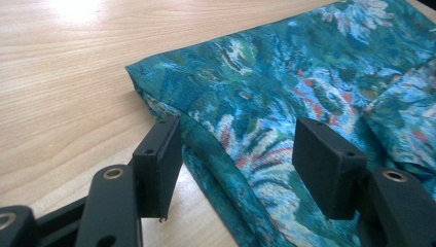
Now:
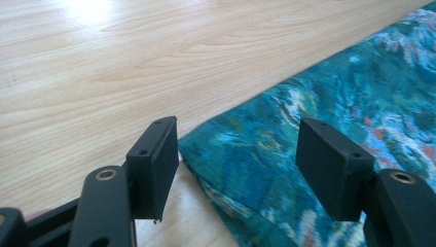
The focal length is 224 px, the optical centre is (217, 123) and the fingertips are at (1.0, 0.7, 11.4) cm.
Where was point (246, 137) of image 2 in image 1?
[187, 69]
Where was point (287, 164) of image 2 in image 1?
[217, 86]
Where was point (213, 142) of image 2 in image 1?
[157, 66]
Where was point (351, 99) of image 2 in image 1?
[287, 55]
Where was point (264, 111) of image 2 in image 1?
[206, 53]
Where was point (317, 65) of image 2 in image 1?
[260, 26]
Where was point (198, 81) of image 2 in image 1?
[157, 36]
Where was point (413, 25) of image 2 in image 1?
[348, 3]
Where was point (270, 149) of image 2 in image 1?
[207, 78]
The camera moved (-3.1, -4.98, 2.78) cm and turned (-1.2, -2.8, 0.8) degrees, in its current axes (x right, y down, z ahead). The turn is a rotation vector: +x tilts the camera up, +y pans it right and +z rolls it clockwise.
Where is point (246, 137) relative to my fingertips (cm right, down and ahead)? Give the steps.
In image 1: (187, 69)
Lens distortion: small
Without the rotation = (187, 69) rotated by (1.2, 2.8, -0.8) degrees = (197, 65)
Shift in y = 65 − 137 = -72 px
Pixels from centre = 65 − 123 = -58 px
Depth = (focal length × move down − pixels from centre × move ahead) / shift = (224 × (-4.98) − (-58) × 2.78) / (-72) = (-1115.52 − (-161.24)) / (-72) = -954.28 / (-72) = 13.3 cm
Right of the camera = (x − centre x) × depth / focal length = (246 − 217) × 13.3 / 224 = 1.7 cm
Down from the camera = (y − centre y) × depth / focal length = (137 − 123) × 13.3 / 224 = 0.8 cm
Offset = (right, down, depth) − fingertips = (1.7, 0.8, 13.3) − (1.0, 0.7, 11.4) = (0.7, 0.1, 1.9) cm
Between the fingers? no
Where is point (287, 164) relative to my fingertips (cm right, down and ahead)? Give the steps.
In image 1: (217, 86)
Lens distortion: small
Without the rotation = (217, 86) rotated by (1.2, 2.8, -0.8) degrees = (227, 81)
Shift in y = 81 − 164 = -83 px
Pixels from centre = 81 − 123 = -42 px
Depth = (focal length × move down − pixels from centre × move ahead) / shift = (224 × (-4.98) − (-42) × 2.78) / (-83) = (-1115.52 − (-116.76)) / (-83) = -998.76 / (-83) = 12.0 cm
Right of the camera = (x − centre x) × depth / focal length = (287 − 217) × 12.0 / 224 = 3.8 cm
Down from the camera = (y − centre y) × depth / focal length = (164 − 123) × 12.0 / 224 = 2.2 cm
Offset = (right, down, depth) − fingertips = (3.8, 2.2, 12.0) − (1.0, 0.7, 11.4) = (2.8, 1.5, 0.6) cm
Between the fingers? maybe
